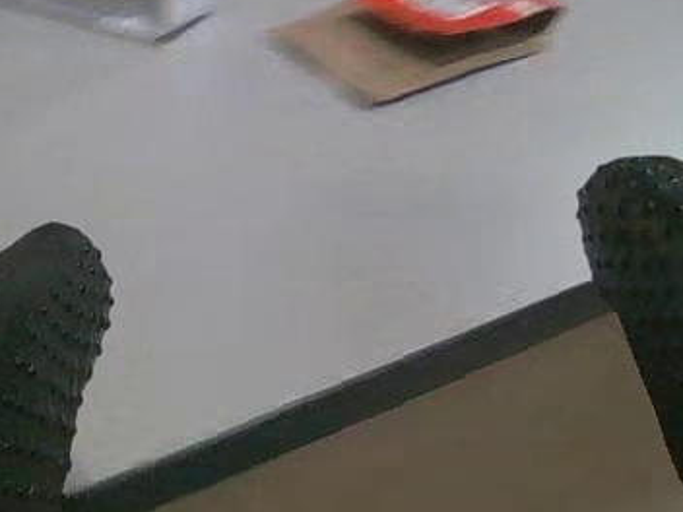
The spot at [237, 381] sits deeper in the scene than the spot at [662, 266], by 68 millimeters.
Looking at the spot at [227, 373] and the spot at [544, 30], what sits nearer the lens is the spot at [227, 373].
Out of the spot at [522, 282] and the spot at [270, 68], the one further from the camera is the spot at [270, 68].
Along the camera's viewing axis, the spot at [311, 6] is 265 millimeters out.
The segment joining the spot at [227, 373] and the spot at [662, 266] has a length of 90 millimeters.
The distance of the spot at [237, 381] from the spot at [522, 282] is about 65 millimeters.
